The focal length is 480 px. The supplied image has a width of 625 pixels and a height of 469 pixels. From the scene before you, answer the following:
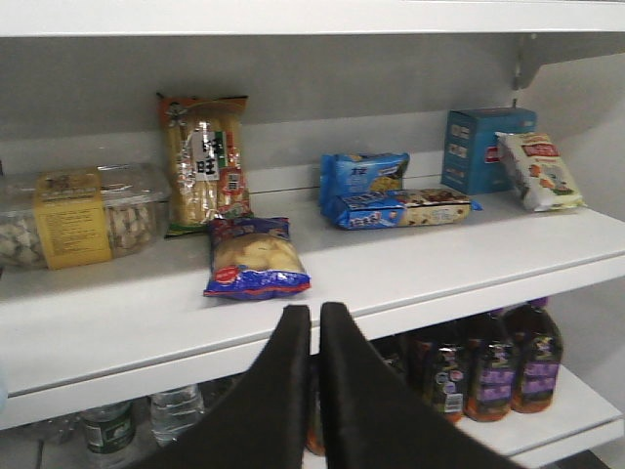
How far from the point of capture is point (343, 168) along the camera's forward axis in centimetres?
76.7

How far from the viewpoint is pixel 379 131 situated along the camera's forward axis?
2.851 feet

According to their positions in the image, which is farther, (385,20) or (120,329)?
(120,329)

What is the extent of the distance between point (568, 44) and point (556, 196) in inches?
10.03

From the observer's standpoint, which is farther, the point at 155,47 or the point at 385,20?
the point at 155,47

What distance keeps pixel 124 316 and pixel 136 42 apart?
384 mm

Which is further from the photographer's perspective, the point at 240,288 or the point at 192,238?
the point at 192,238

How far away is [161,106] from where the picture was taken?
680mm

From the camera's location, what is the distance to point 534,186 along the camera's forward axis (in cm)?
77.9

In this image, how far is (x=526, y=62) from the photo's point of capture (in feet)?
2.924

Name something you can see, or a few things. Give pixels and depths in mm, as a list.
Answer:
- white shelf (117, 321): 490 mm

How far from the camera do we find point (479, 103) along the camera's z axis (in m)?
0.922

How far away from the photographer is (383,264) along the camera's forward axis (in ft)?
2.023

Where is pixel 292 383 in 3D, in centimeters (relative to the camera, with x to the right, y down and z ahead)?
(-0.4, 2.7, 7.9)

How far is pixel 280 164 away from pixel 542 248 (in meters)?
0.420

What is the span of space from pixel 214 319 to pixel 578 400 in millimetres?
640

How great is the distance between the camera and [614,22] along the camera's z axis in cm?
51.7

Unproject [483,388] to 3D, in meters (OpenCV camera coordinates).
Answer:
(0.253, 0.251, 0.727)
